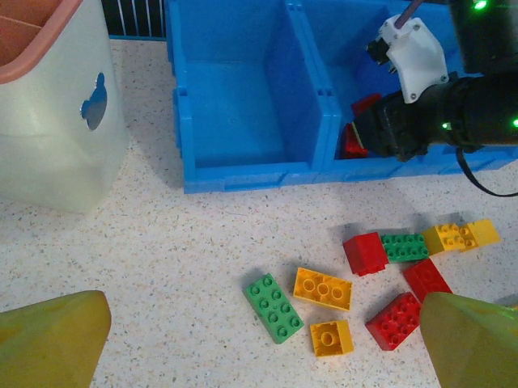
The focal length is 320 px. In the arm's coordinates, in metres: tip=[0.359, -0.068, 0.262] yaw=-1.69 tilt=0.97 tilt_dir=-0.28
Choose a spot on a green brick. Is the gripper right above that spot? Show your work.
Green brick: at (265, 295)
Where the gripper would land: (204, 342)
Gap right in the picture ≈ 0.056 m
Gap up in the picture ≈ 0.044 m
Picture right, in the arm's axes = (cos(yaw), sin(yaw)) = (cos(-1.69), sin(-1.69)) = (-0.119, -0.993)
Picture up, in the arm's axes = (-sin(yaw), cos(yaw)) = (0.993, -0.119)
Move = gap right * picture right + gap up * picture up = 0.056 * (-0.119, -0.993) + 0.044 * (0.993, -0.119) = (0.037, -0.061) m
Goal = tip + move = (0.359, -0.068) + (0.037, -0.061) = (0.396, -0.129) m
Length of the move = sqrt(0.037^2 + (-0.061)^2) = 0.071 m
Lined up (within 0.02 m)? 0.071 >= 0.02, so no
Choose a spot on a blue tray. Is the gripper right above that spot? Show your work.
Blue tray: at (272, 72)
Where the gripper would land: (204, 342)
Gap right in the picture ≈ 0.062 m
Gap up in the picture ≈ 0.351 m
Picture right, in the arm's axes = (cos(yaw), sin(yaw)) = (cos(-1.69), sin(-1.69)) = (-0.119, -0.993)
Picture up, in the arm's axes = (-sin(yaw), cos(yaw)) = (0.993, -0.119)
Move = gap right * picture right + gap up * picture up = 0.062 * (-0.119, -0.993) + 0.351 * (0.993, -0.119) = (0.341, -0.103) m
Goal = tip + move = (0.359, -0.068) + (0.341, -0.103) = (0.700, -0.171) m
Length of the move = sqrt(0.341^2 + (-0.103)^2) = 0.356 m
Lined up (within 0.02 m)? 0.356 >= 0.02, so no
